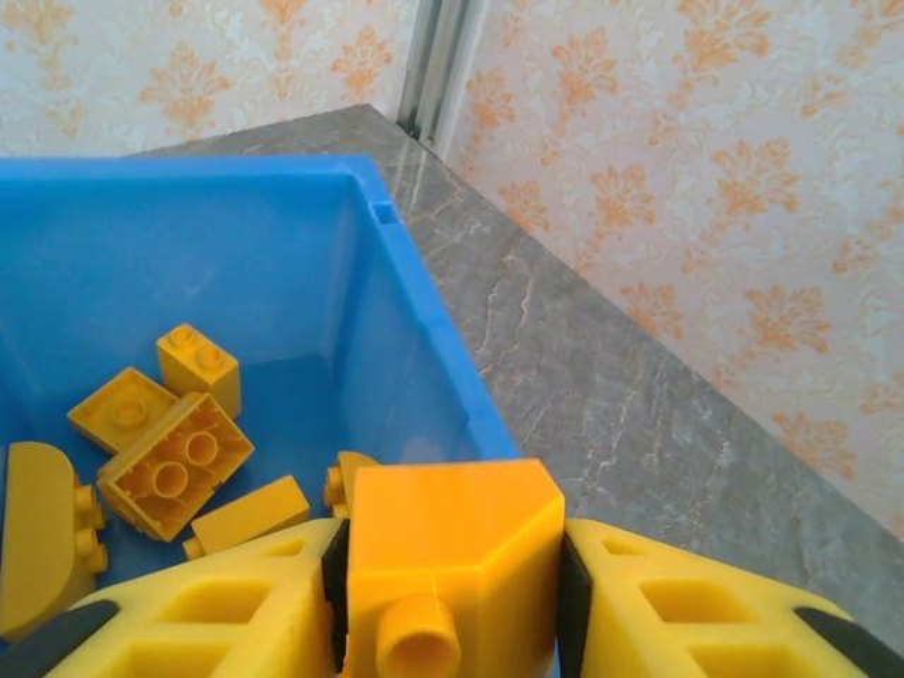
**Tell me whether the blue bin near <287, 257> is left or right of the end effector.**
left

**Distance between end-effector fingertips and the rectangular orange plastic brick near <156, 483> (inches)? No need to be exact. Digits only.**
6

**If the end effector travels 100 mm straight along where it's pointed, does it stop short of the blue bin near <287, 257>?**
Yes.

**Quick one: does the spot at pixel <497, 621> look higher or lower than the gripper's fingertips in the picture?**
Lower.

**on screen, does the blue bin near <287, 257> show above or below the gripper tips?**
Above.

